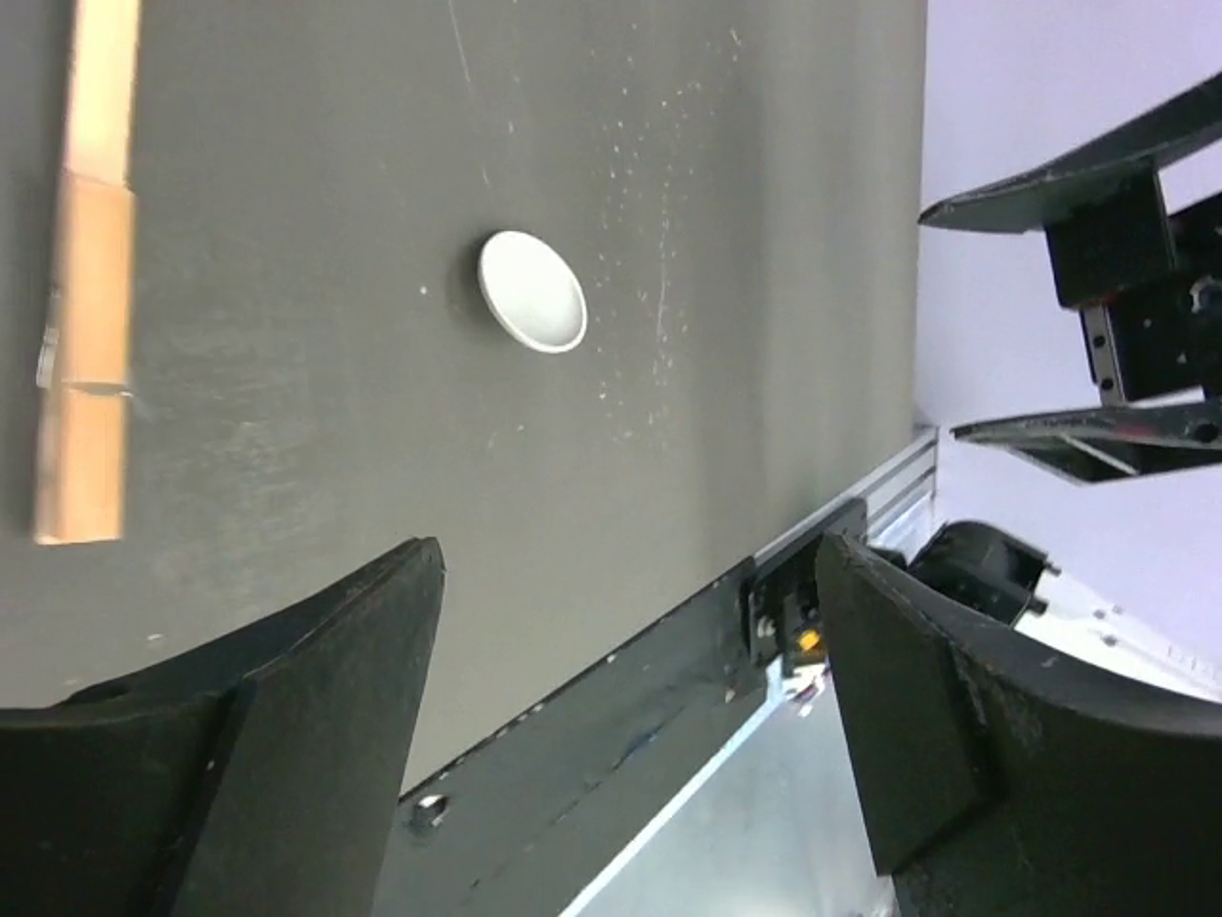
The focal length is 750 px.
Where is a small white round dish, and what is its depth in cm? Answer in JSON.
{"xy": [531, 291], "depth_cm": 30.3}
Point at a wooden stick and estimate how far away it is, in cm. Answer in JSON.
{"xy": [83, 367], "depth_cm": 17.8}
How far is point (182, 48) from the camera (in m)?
0.201
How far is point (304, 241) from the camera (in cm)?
23.5
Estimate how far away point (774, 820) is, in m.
0.569
